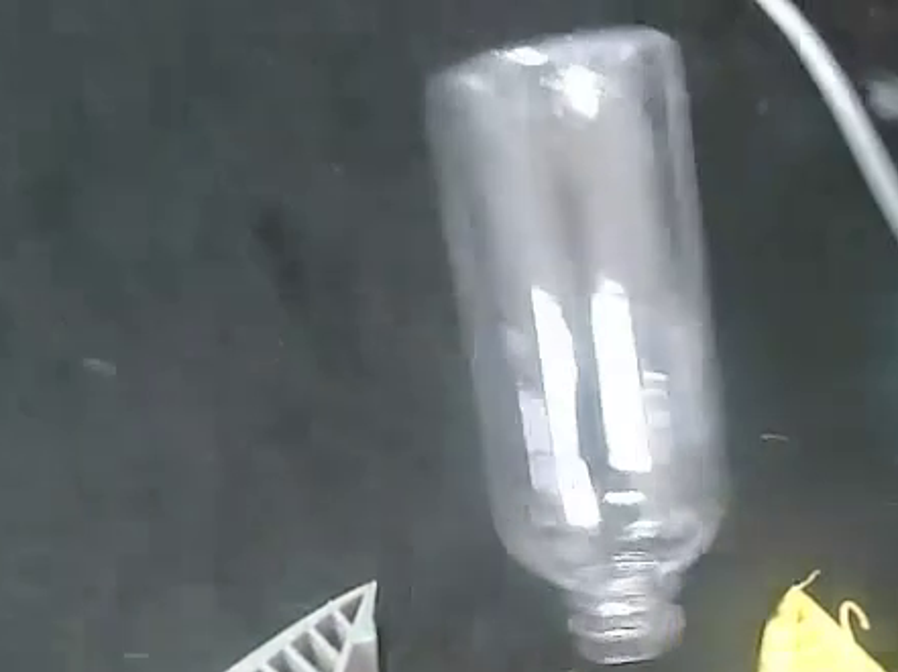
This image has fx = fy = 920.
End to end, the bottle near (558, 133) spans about 5.2in.
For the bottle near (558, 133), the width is 2.0in.
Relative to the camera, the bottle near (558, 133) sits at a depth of 7.3in.
